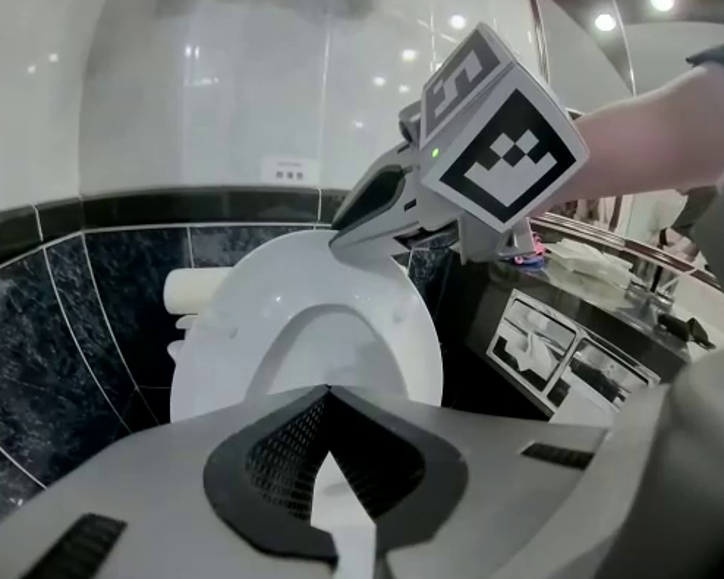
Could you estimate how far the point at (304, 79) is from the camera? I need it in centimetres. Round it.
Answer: 28 cm
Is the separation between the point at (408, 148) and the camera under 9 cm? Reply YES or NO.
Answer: NO
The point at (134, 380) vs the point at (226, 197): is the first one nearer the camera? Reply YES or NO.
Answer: NO
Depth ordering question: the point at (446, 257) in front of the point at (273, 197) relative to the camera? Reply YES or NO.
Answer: NO
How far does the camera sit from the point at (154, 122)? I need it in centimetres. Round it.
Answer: 21 cm
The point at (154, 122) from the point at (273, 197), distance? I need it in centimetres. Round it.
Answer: 25 cm
